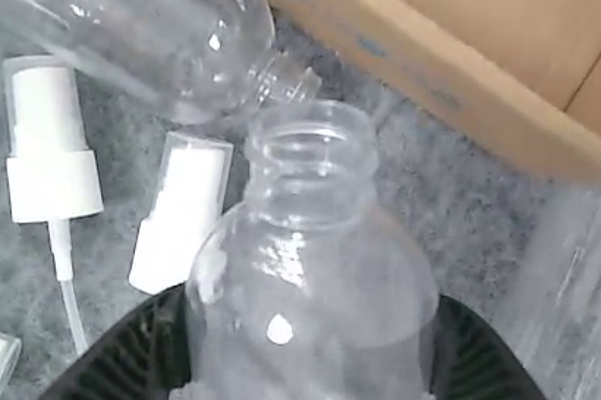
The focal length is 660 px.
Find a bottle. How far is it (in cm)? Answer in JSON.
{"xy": [312, 298], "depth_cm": 11.3}
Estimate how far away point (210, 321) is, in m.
0.12
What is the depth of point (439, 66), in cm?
14.3
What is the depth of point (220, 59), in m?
0.16
